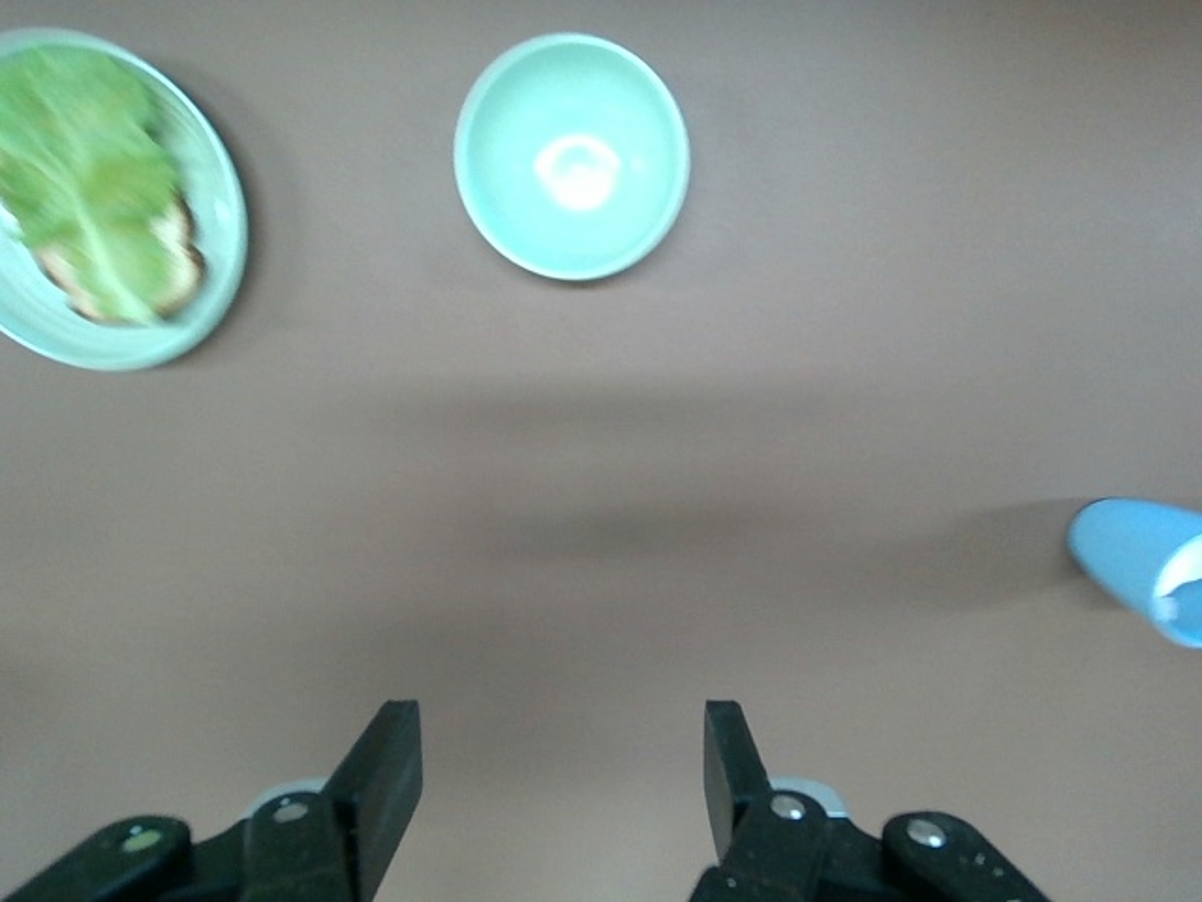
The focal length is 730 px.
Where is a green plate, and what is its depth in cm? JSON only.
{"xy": [40, 318], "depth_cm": 48.1}
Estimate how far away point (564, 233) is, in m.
0.467
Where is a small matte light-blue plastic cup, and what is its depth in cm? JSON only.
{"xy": [1137, 545], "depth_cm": 46.9}
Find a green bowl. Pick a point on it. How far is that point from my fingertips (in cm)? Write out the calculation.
Where the fingertips would meet: pixel (561, 734), depth ≈ 16.4 cm
Green bowl: pixel (570, 136), depth ≈ 45.6 cm
Ahead = object depth - fingertip depth = 45.6 - 16.4 = 29.2 cm
Right of the fingertips ≈ -1.3 cm
Down from the fingertips ≈ -26.5 cm
Total distance = sqrt(ahead^2 + right^2 + down^2) = sqrt(29.2^2 + (-1.3)^2 + (-26.5)^2) = 39.5 cm
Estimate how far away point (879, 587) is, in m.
0.545
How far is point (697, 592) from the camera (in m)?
0.545
